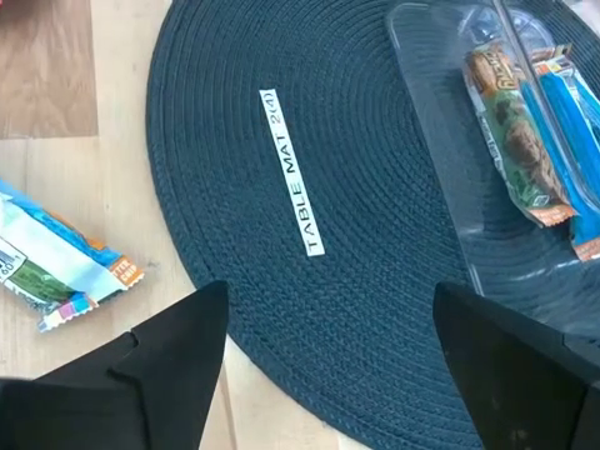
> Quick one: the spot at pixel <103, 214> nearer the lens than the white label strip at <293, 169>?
yes
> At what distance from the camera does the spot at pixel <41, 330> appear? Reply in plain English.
Maybe 14.1 centimeters.
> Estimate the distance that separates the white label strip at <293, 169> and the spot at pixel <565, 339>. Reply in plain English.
Around 15.1 centimeters, point to point.
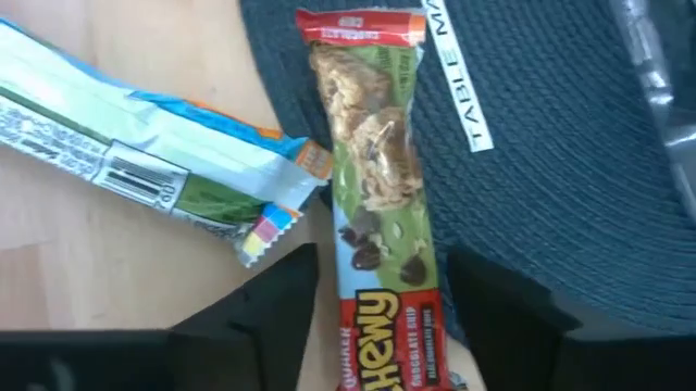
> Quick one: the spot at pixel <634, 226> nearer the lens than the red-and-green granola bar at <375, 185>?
no
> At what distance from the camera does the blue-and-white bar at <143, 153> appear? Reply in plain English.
Maybe 8.3 centimeters.
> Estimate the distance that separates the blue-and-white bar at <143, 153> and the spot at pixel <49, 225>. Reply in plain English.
Around 3.7 centimeters, point to point.
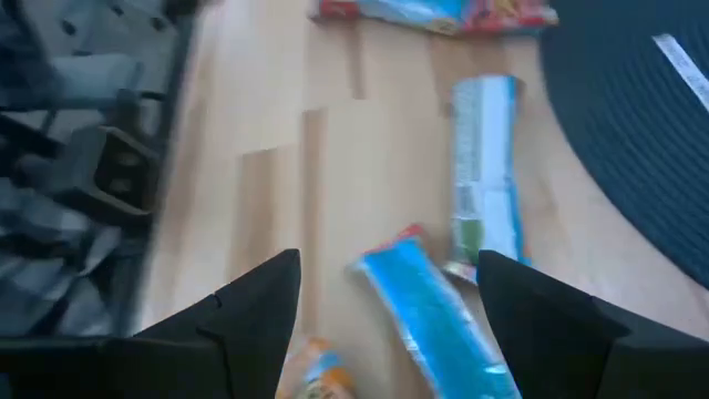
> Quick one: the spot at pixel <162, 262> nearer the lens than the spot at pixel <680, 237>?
no
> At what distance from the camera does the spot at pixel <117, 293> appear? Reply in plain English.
Maybe 20.3 centimeters.
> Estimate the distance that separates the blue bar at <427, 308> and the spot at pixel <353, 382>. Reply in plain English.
Around 4.8 centimeters, point to point.
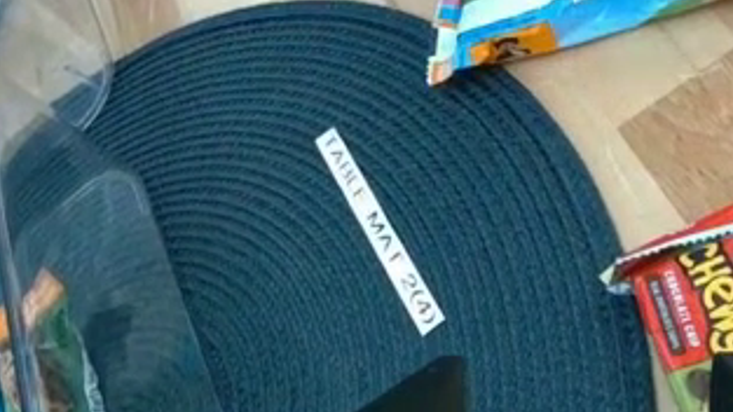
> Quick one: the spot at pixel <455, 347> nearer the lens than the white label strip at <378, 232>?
yes
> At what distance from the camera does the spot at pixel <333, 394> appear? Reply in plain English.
Maybe 24.9 centimeters.
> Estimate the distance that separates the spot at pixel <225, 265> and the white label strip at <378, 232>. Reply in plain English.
Around 6.7 centimeters, point to point.
